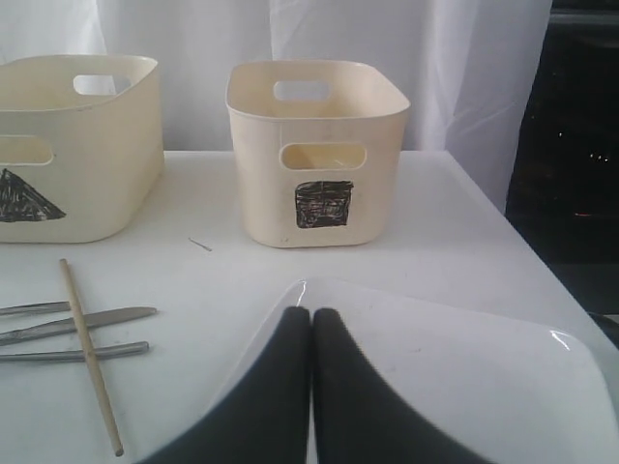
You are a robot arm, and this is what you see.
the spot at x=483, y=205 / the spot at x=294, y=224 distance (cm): 24.1
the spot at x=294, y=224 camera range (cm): 44.3
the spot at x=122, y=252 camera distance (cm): 45.5
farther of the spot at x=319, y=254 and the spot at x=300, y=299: spot at x=319, y=254
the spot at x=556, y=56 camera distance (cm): 114.6
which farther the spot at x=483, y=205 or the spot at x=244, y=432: spot at x=483, y=205
